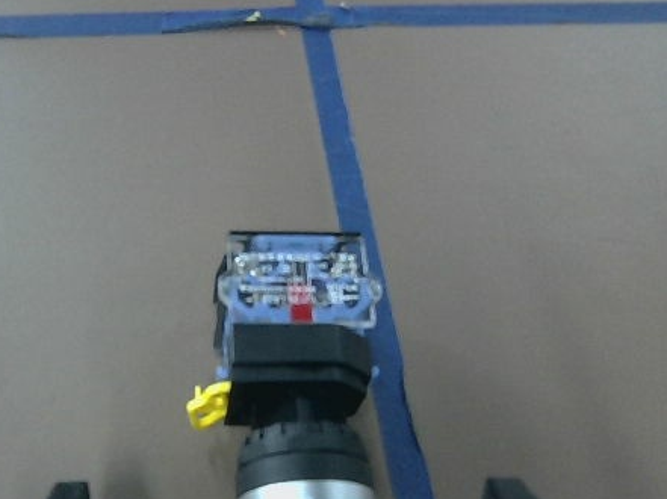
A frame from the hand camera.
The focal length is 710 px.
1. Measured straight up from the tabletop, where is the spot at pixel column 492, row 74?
It's 0.0 cm up.
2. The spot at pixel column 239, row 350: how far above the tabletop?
It's 3.1 cm up.
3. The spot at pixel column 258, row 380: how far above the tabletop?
Its height is 3.0 cm.
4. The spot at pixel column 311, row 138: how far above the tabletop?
Its height is 0.0 cm.
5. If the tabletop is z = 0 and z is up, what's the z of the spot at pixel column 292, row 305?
Its height is 3.0 cm.
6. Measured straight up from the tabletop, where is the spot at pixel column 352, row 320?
Its height is 3.0 cm.
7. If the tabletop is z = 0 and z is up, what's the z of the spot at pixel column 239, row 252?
It's 2.8 cm up.
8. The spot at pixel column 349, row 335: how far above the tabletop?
Its height is 3.0 cm.
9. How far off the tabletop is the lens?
The camera is at 16.7 cm.
